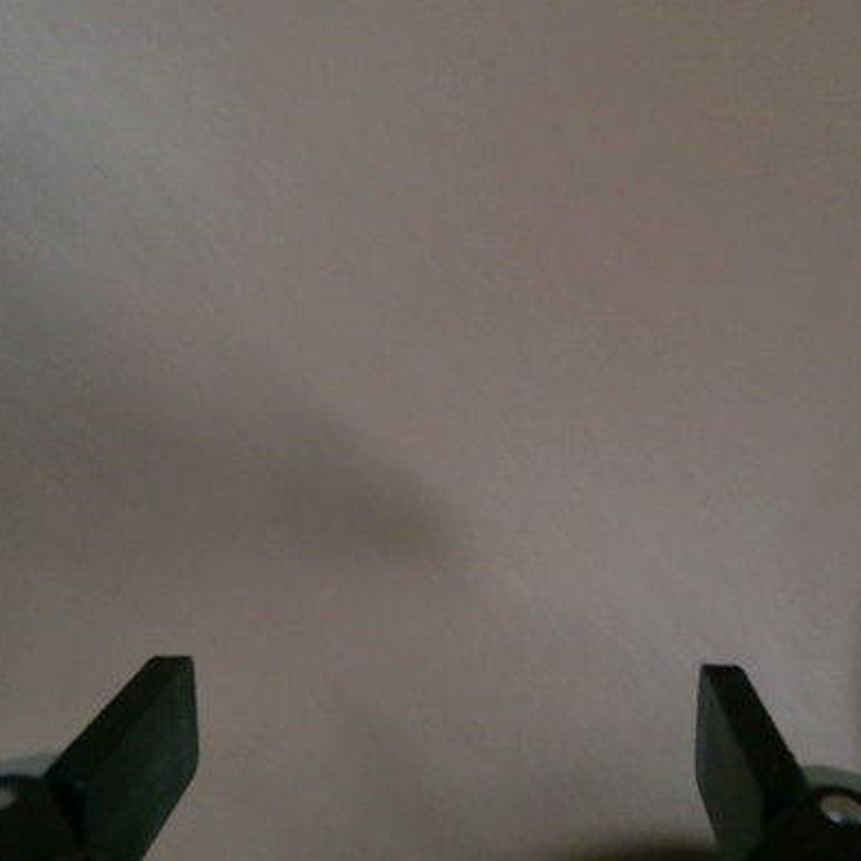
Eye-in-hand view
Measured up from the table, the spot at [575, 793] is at 0.0 cm.
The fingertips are 6.8 cm off the table.
